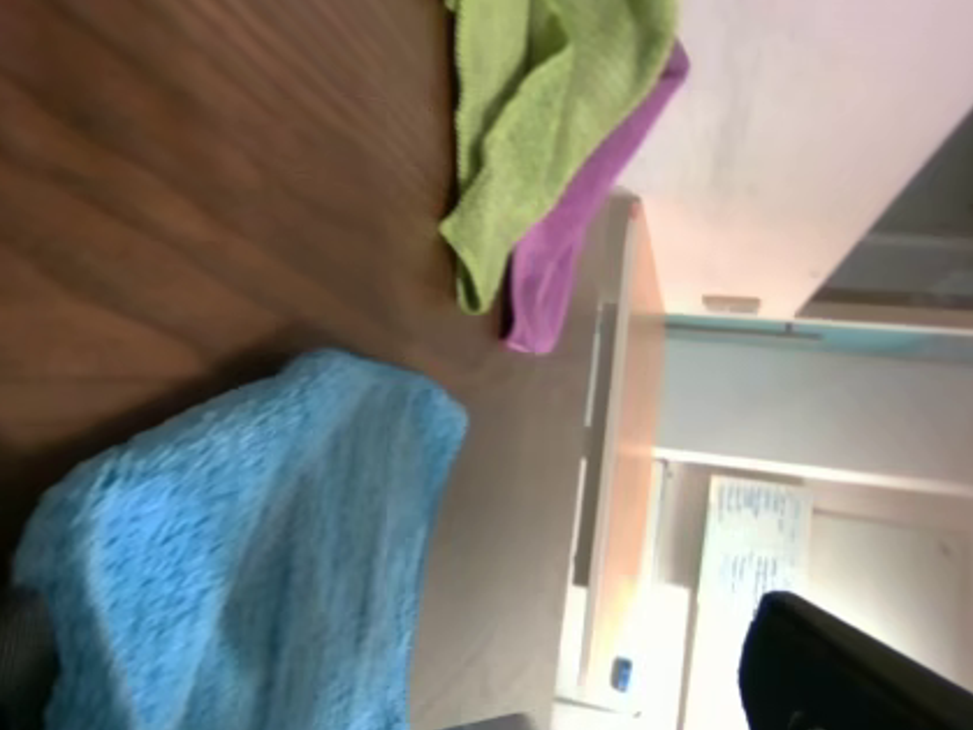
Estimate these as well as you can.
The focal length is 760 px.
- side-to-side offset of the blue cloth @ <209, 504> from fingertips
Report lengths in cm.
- 3.3cm to the left
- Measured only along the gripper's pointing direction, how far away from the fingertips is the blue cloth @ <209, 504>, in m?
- About 0.043m
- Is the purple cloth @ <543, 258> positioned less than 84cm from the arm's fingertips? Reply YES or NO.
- YES
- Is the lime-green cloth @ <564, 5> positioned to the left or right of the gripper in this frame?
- Right
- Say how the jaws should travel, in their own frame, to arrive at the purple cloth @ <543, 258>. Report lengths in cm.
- 9.7cm to the right / 8.0cm down / 39.3cm forward
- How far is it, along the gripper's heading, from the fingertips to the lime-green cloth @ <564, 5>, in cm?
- About 39.1cm
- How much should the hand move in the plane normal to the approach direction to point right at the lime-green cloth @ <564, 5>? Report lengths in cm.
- 9.6cm to the right / 6.7cm up
